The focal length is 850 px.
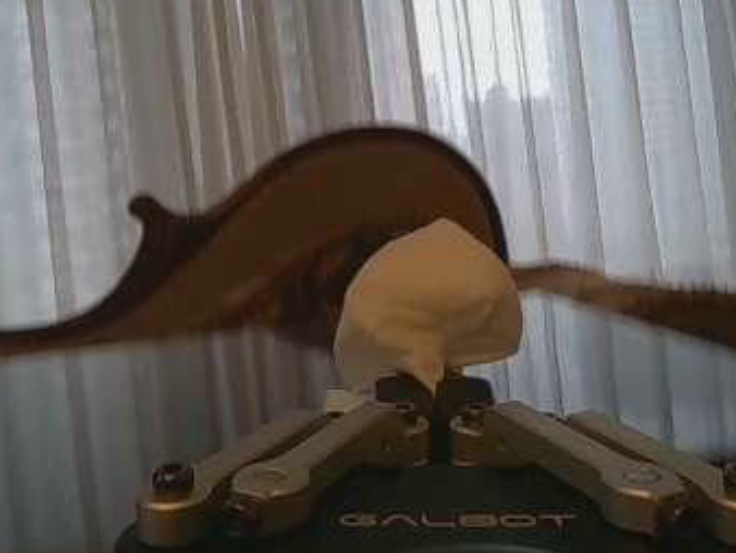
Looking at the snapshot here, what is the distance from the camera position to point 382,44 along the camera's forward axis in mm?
2606

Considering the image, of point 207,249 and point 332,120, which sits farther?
point 332,120

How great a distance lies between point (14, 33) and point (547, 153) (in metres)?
1.651

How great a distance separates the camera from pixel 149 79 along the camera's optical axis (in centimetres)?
249.7

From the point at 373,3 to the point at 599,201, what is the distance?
95.5 cm

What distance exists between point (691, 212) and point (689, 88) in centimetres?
41.0

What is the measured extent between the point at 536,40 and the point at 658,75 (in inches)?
16.81

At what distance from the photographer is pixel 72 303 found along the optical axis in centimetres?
249.5

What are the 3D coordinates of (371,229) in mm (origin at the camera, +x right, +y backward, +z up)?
(8, -1732, 98)

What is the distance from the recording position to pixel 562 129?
2.686 metres

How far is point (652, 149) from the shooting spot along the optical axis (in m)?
2.728

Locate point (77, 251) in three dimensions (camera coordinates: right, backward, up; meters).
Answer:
(-0.843, -2.498, 0.078)

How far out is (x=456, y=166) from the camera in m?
1.971

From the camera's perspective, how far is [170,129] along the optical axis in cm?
251.6

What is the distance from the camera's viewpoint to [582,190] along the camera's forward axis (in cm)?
270.2

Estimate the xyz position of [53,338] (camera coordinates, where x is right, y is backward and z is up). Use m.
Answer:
(-0.676, -1.869, -0.130)

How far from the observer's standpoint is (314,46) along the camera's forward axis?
2578mm

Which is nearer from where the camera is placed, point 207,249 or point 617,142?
point 207,249

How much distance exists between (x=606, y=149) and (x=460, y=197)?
94.5cm

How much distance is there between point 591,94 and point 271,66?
1.024m
